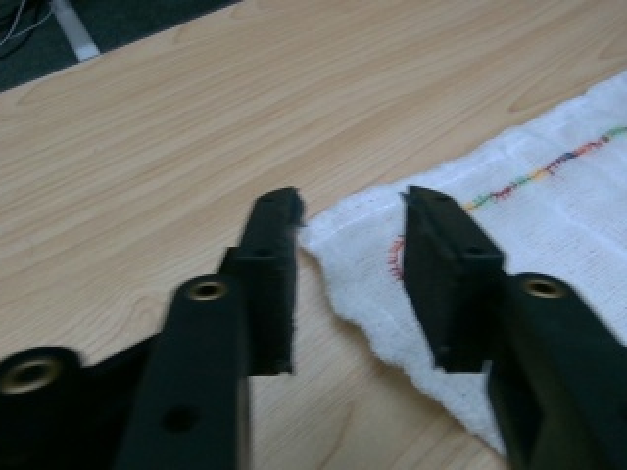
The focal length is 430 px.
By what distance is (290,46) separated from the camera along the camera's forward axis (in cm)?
25.4

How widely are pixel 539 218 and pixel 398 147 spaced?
0.07m

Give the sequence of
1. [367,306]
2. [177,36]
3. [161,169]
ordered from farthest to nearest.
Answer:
[177,36], [161,169], [367,306]

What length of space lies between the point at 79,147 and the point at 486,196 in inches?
7.69

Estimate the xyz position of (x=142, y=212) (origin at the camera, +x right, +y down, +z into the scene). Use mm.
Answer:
(-75, -10, 187)

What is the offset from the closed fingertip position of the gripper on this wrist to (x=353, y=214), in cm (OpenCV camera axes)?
(1.0, -0.4, 7.3)

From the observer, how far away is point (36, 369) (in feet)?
0.21

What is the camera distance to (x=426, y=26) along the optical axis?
10.29 inches

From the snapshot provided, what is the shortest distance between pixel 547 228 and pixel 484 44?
13.4 centimetres

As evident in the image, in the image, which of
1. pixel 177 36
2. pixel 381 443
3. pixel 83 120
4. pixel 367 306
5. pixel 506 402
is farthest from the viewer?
pixel 177 36

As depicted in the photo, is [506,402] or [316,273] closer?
[506,402]

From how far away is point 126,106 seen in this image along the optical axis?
0.23 meters

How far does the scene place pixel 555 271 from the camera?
16.1cm

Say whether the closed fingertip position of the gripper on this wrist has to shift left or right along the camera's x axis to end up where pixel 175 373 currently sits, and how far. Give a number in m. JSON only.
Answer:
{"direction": "left", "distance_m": 0.026}

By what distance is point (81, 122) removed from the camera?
0.732 ft

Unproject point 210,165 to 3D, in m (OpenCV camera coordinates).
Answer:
(-0.048, -0.033, 0.201)

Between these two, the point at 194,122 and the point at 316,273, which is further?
the point at 194,122

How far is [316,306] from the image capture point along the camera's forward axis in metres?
0.16

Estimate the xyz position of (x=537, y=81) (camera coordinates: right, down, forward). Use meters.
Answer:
(0.122, -0.084, 0.227)

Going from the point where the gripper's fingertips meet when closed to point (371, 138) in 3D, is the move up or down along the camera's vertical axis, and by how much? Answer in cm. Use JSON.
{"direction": "up", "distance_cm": 4.3}

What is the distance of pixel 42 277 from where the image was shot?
0.559ft

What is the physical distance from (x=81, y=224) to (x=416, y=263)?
0.495 ft

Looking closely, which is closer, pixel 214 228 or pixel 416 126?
pixel 214 228

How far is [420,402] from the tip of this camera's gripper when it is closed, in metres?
0.07

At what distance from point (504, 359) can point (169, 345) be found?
2.26 inches

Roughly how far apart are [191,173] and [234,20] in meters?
0.13

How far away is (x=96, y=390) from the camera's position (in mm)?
67
